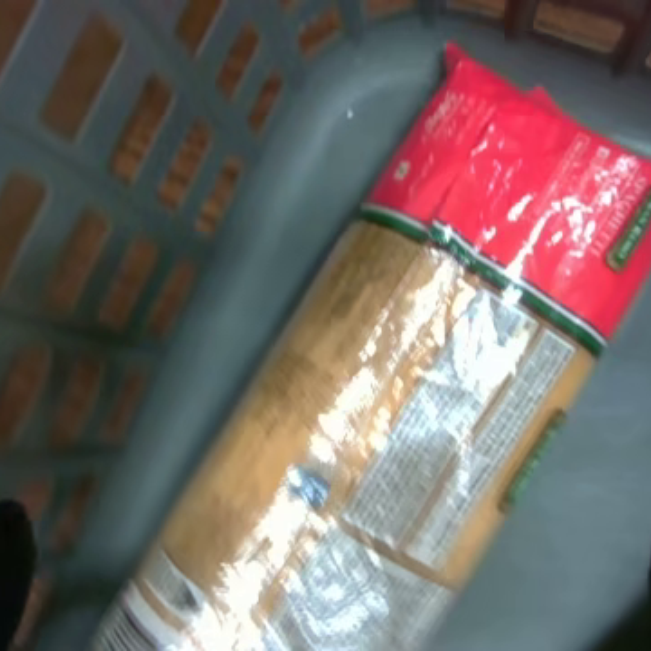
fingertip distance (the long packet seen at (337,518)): 0.072 m
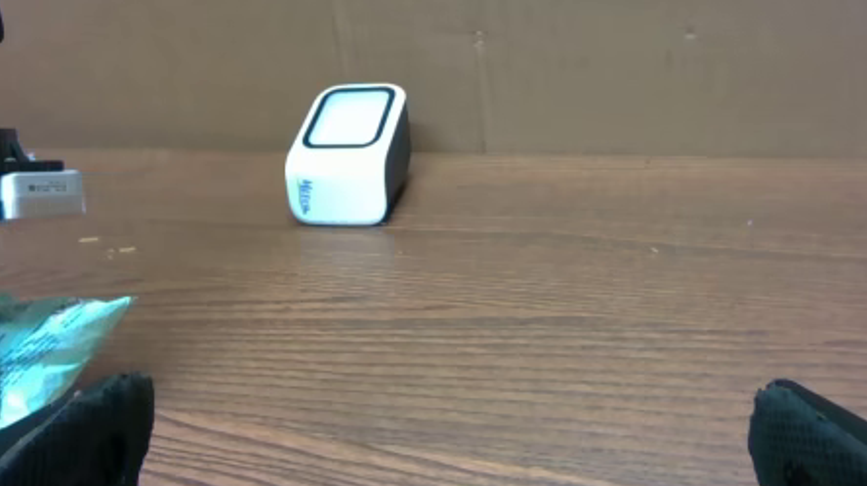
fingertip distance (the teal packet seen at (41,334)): 0.305 m
